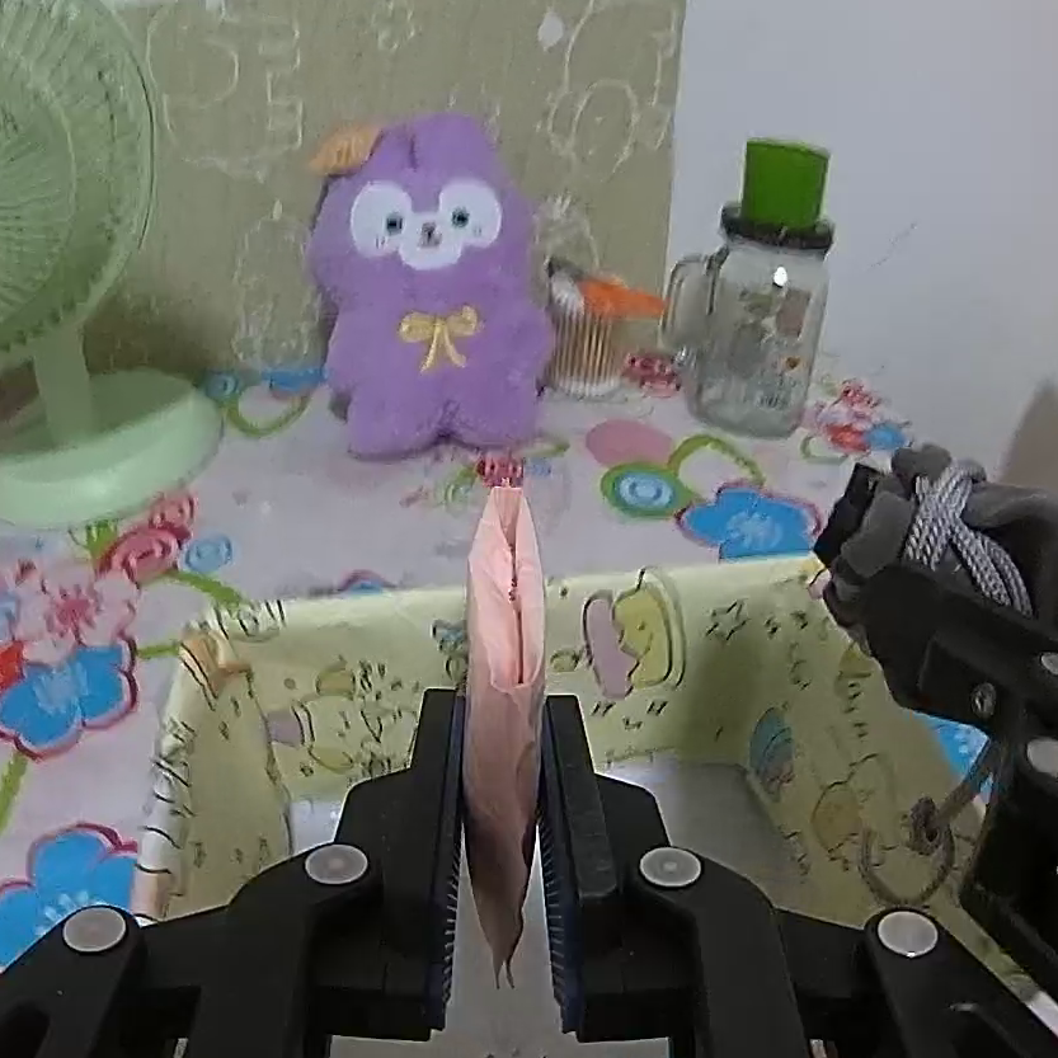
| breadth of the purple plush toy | 12.3 cm. |
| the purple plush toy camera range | 44.3 cm. |
